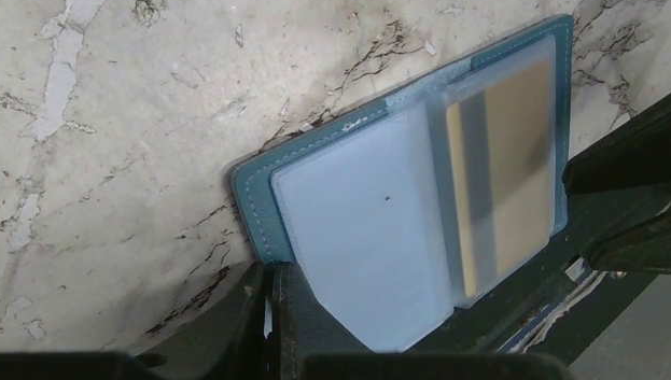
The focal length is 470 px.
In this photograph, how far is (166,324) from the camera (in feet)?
0.440

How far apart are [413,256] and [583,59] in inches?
5.01

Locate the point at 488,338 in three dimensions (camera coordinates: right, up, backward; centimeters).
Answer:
(7.8, -7.7, -24.4)

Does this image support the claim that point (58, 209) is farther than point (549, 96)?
No

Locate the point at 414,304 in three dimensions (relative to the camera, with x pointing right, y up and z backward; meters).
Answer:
(0.031, -0.046, -0.187)

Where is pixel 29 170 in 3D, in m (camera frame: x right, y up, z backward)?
(-0.072, 0.005, -0.103)

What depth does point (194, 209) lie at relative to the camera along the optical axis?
0.131 m

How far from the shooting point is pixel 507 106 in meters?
0.189

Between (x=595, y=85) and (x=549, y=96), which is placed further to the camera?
(x=595, y=85)

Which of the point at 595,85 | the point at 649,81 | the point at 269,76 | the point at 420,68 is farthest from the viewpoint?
the point at 649,81

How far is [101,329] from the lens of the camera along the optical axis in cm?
12.3

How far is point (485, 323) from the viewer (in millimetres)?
239

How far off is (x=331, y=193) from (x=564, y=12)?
5.34 inches

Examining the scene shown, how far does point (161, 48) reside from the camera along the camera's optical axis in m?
0.115

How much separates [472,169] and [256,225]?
91 millimetres

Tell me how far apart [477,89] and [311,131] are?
7.1cm

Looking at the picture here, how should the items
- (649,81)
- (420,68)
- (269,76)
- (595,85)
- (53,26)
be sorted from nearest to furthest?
(53,26)
(269,76)
(420,68)
(595,85)
(649,81)

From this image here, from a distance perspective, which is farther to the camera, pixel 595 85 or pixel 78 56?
pixel 595 85

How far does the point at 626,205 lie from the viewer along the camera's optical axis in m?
0.294

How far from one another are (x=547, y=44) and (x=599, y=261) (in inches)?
3.53

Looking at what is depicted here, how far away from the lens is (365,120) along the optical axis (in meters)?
0.153

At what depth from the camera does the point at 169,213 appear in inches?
4.98
